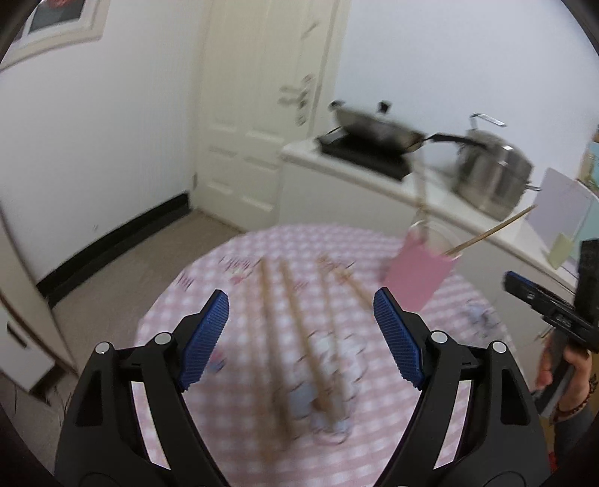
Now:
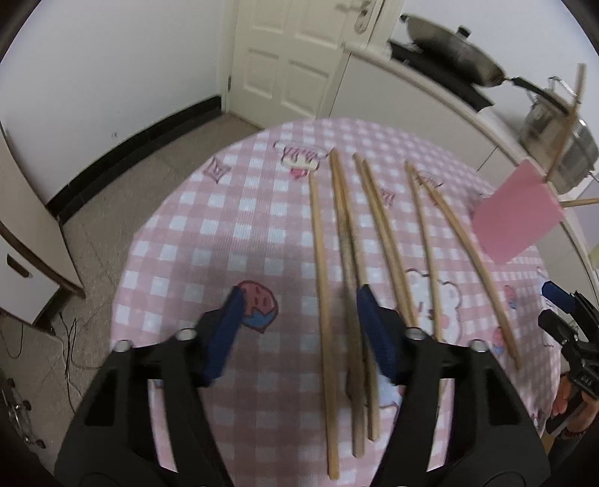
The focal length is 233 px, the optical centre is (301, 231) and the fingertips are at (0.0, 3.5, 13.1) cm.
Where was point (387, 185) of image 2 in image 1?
[301, 276]
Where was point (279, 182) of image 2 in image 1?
[224, 287]
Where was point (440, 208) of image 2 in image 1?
[347, 284]
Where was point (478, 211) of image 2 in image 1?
[389, 275]
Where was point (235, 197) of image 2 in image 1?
[195, 301]
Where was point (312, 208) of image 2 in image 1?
[245, 303]
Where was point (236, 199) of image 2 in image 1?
[196, 302]
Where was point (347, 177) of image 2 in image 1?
[269, 278]
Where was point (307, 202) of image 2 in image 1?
[242, 299]
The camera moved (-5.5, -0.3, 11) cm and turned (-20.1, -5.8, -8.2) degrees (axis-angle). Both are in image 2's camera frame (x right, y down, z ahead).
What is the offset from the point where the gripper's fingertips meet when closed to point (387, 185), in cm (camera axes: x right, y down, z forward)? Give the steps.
In image 1: (301, 276)
Lens distortion: too large to triangulate
Depth ≈ 22.0 cm
Right of the camera ≈ 8.6 cm
Down from the camera ≈ -4.6 cm
From the fingertips = (right, down, depth) − fingertips = (8.6, -4.6, 22.0) − (0.0, 3.5, 13.1) = (8.6, -8.1, 8.9) cm
Between the fingers? no
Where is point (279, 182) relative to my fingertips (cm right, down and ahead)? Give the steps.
In image 1: (224, 287)
Lens distortion: too large to triangulate
Depth ≈ 19.1 cm
Right of the camera = (x − centre x) × depth ÷ focal length = (279 − 301) × 19.1 ÷ 233 = -1.8 cm
Down from the camera = (y − centre y) × depth ÷ focal length = (182 − 231) × 19.1 ÷ 233 = -4.0 cm
From the fingertips = (right, down, depth) − fingertips = (-1.8, -4.0, 19.1) − (0.0, 3.5, 13.1) = (-1.8, -7.5, 6.0) cm
Between the fingers? no
